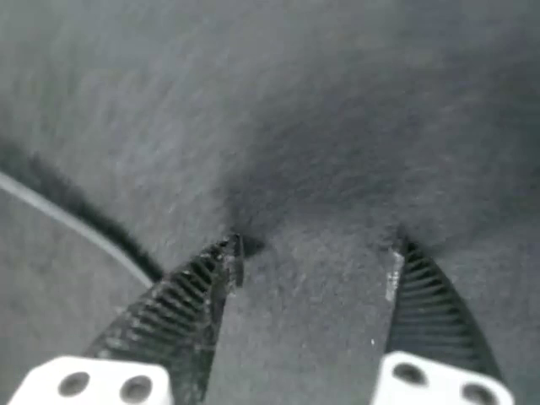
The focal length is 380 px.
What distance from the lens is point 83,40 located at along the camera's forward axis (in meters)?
0.089

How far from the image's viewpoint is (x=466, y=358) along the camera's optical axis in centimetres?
7.9

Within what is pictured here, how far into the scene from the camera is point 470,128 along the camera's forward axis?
0.096 m

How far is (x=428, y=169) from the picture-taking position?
0.335 feet

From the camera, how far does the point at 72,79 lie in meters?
0.094

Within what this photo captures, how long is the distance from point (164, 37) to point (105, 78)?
0.059 ft

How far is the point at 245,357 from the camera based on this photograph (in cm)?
14.2

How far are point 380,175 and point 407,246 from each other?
24 mm

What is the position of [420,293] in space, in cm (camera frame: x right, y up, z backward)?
(3.9, -2.4, -9.6)

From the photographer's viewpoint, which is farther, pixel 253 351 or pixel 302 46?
pixel 253 351

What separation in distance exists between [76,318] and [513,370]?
159 mm

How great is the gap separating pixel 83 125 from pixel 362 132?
0.235 ft

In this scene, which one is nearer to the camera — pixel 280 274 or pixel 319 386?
pixel 280 274

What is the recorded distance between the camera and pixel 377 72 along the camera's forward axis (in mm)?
90

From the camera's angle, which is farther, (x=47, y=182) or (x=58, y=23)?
(x=47, y=182)

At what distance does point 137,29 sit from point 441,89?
0.072m

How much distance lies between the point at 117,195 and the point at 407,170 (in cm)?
8.1

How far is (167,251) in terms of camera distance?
118mm

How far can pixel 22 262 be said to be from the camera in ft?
0.404

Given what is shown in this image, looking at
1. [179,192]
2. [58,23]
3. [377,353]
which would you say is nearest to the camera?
[58,23]

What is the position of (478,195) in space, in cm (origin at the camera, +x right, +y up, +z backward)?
(5.9, 0.0, -10.6)

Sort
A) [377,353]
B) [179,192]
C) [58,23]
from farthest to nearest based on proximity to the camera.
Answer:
[377,353] → [179,192] → [58,23]

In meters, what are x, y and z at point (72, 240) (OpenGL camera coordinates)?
(-0.059, -0.013, -0.118)
